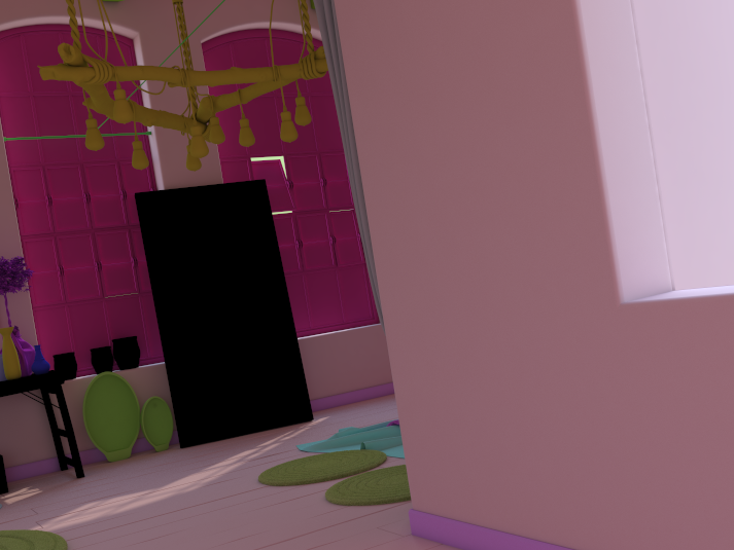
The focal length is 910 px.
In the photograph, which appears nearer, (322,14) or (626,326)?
(626,326)

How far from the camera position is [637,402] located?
105 inches

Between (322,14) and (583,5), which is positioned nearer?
(583,5)

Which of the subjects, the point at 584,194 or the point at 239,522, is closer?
the point at 584,194

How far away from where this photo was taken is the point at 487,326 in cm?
327

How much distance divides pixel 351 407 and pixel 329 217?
6.35 feet

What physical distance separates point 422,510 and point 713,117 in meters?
1.96

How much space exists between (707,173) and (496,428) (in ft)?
3.81

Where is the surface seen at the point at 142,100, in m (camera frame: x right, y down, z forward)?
(-1.99, -1.56, 8.34)

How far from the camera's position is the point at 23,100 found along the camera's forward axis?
7.87 metres

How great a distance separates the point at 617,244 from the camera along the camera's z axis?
8.86 ft

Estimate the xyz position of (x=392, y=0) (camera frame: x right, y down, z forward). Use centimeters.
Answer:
(10, -105, 354)

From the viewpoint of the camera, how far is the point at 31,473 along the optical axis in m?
7.39

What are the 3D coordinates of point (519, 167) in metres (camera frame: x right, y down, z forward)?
(0.50, -0.36, 3.01)

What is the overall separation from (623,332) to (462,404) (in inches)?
36.9

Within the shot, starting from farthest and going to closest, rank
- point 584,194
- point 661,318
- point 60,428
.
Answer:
point 60,428 > point 584,194 > point 661,318

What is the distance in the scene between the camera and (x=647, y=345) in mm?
2610

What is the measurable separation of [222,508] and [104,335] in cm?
336

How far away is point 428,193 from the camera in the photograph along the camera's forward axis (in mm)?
3492

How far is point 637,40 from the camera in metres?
2.81

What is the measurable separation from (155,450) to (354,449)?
2312 mm

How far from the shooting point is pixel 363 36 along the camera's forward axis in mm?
3758

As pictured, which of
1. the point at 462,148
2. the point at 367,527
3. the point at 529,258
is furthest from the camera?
the point at 367,527
